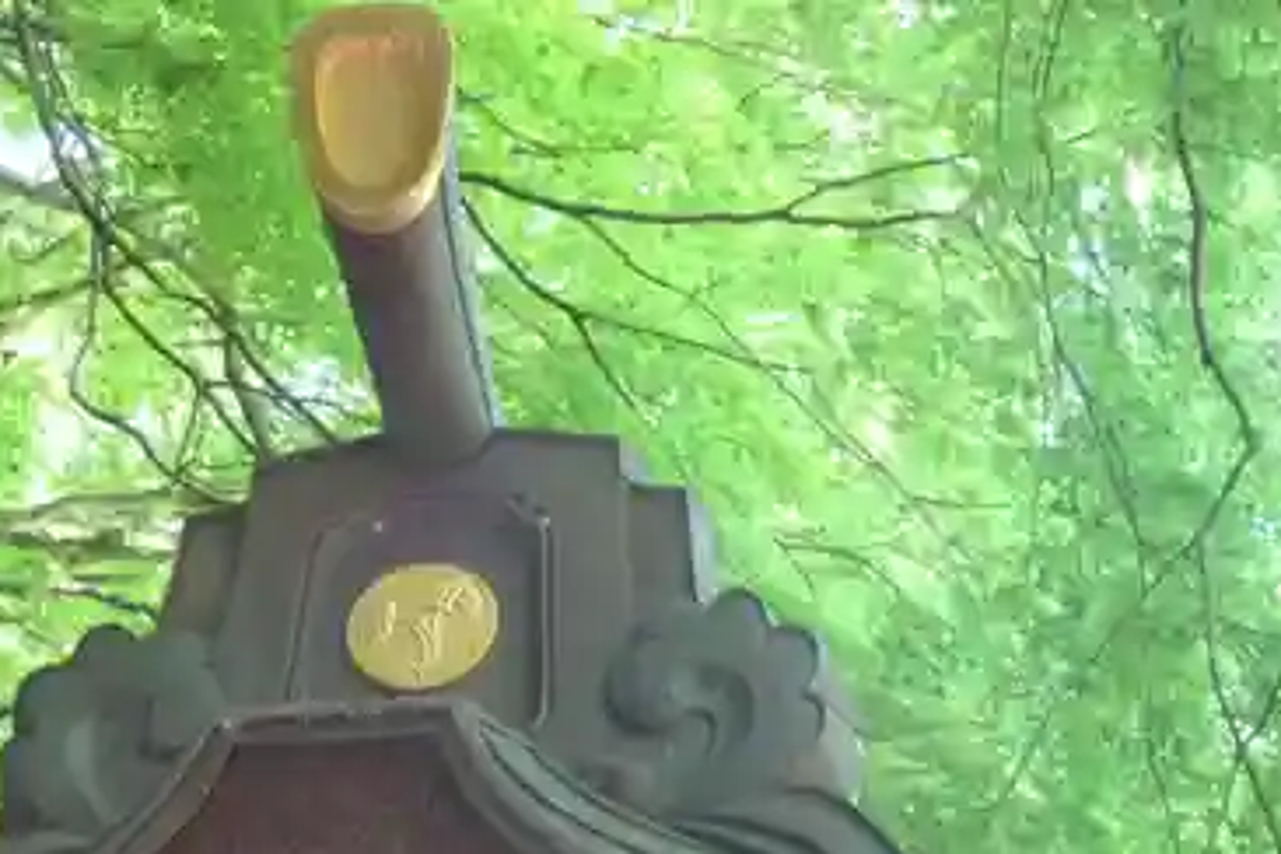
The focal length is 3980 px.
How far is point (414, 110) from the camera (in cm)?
324.6
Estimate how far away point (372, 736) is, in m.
2.746
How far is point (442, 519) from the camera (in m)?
3.802
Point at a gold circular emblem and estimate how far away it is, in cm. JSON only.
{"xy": [421, 624], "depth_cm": 372.1}
